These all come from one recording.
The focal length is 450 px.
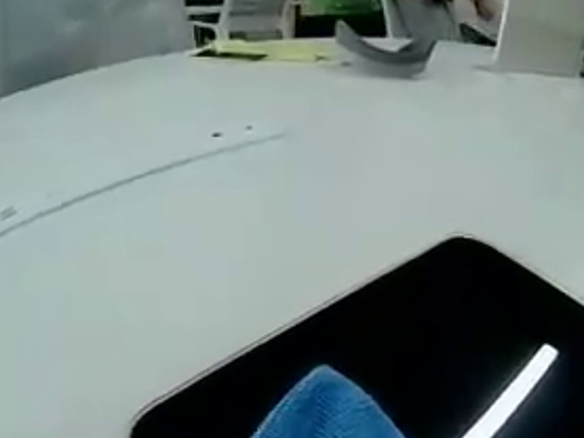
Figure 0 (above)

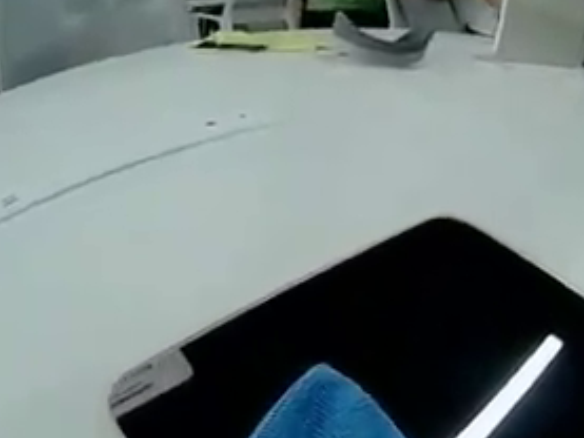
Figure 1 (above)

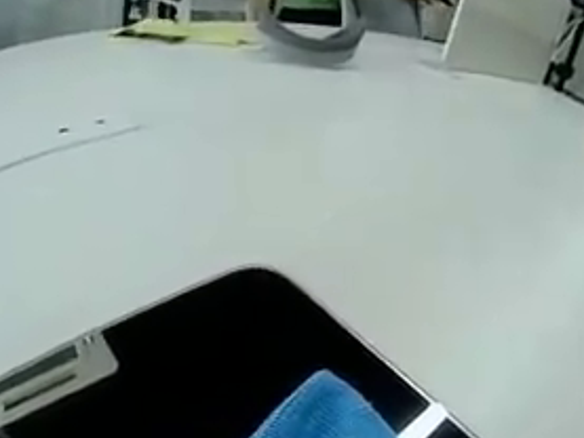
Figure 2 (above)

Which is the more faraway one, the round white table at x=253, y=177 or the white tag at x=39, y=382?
Seen from the camera, of the round white table at x=253, y=177 and the white tag at x=39, y=382 the further one is the round white table.

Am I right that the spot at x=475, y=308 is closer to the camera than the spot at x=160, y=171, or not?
yep

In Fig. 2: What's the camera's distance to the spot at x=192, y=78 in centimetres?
From the lens, the spot at x=192, y=78 is about 52.2 centimetres away.

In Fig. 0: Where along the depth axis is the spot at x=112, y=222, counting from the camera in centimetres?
The distance between the camera and the spot at x=112, y=222 comes out to 28.0 centimetres.

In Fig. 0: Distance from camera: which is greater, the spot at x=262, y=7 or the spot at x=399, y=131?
Between the spot at x=262, y=7 and the spot at x=399, y=131, the object deeper in the scene is the spot at x=262, y=7.

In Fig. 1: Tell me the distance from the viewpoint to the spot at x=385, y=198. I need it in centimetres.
The spot at x=385, y=198 appears at a camera distance of 29.9 centimetres.

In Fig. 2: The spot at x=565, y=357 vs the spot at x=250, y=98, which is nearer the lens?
Of the spot at x=250, y=98 and the spot at x=565, y=357, the one nearer the lens is the spot at x=565, y=357.

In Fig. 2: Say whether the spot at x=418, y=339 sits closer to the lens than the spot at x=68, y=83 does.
yep

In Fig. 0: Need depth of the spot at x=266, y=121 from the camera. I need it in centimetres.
The camera is separated from the spot at x=266, y=121 by 45.3 centimetres.

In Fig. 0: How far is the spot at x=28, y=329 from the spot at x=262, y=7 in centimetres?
Straight-line distance, the spot at x=28, y=329 to the spot at x=262, y=7: 268.3 centimetres.

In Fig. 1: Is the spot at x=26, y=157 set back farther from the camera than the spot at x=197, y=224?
yep

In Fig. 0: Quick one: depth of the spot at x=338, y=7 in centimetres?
From the lens, the spot at x=338, y=7 is about 145.4 centimetres away.

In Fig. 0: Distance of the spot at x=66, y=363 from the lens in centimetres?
The photo places the spot at x=66, y=363 at a depth of 17.5 centimetres.

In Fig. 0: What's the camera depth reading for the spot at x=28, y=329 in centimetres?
The spot at x=28, y=329 sits 19.3 centimetres from the camera.

